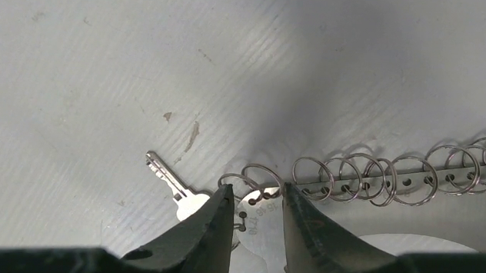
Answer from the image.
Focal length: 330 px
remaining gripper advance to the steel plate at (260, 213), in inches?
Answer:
0.3 in.
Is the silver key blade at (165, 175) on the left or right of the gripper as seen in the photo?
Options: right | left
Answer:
left
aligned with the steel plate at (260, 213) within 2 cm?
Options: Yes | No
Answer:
No
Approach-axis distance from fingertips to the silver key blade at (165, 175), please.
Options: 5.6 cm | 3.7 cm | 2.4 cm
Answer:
2.4 cm
